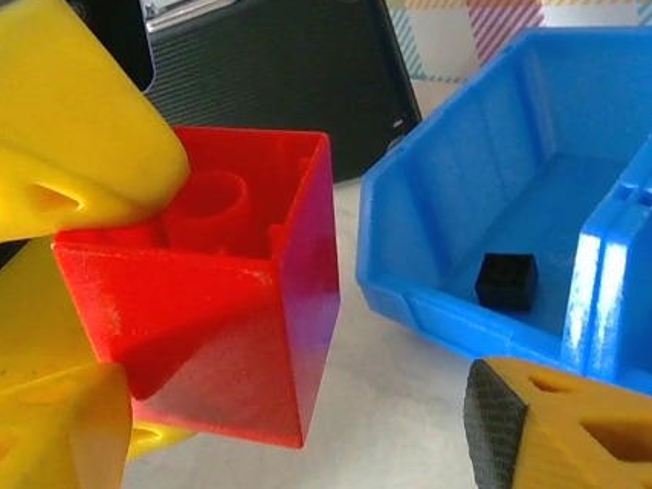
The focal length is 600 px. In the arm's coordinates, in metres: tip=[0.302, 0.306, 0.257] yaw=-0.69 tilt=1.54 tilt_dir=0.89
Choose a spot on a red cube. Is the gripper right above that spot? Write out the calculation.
Red cube: at (213, 300)
Spot straight below the gripper: (298, 391)
Gap right in the picture ≈ -0.003 m
Gap up in the picture ≈ -0.005 m, ignoring height (the point only appears above the landing spot because of the viewpoint)
Picture right, in the arm's axes = (cos(yaw), sin(yaw)) = (cos(-0.69), sin(-0.69)) = (0.771, -0.637)
Picture up, in the arm's axes = (-sin(yaw), cos(yaw)) = (0.637, 0.771)
Move = gap right * picture right + gap up * picture up = -0.003 * (0.771, -0.637) + (-0.005) * (0.637, 0.771) = (-0.005, -0.002) m
Target = tip + move = (0.302, 0.306) + (-0.005, -0.002) = (0.297, 0.304) m
Distance to move = sqrt((-0.005)^2 + (-0.002)^2) = 0.005 m
Lined up (within 0.02 m)? 0.005 < 0.02, so yes
